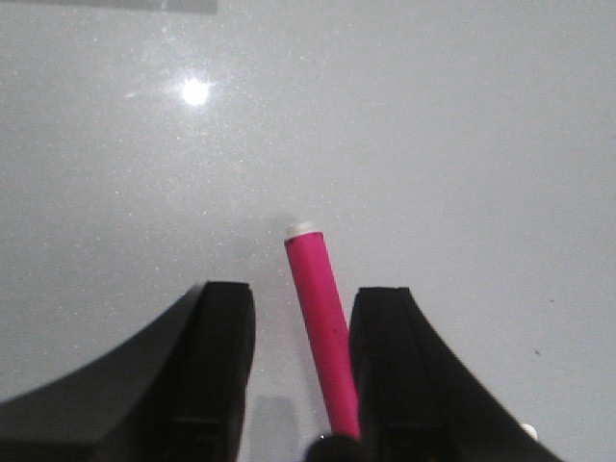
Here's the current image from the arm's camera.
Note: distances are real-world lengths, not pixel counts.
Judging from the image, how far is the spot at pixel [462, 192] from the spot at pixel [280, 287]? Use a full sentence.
The segment joining the spot at pixel [462, 192] and the spot at pixel [280, 287] has a length of 3.5 in.
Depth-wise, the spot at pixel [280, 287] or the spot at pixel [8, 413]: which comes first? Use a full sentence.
Comparing how far the spot at pixel [280, 287] and the spot at pixel [8, 413] are from the camera, the nearer is the spot at pixel [8, 413].
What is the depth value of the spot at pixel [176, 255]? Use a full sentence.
The scene depth at the spot at pixel [176, 255] is 7.5 in.
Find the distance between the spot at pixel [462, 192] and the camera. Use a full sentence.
The z-distance from the camera to the spot at pixel [462, 192] is 8.1 in.
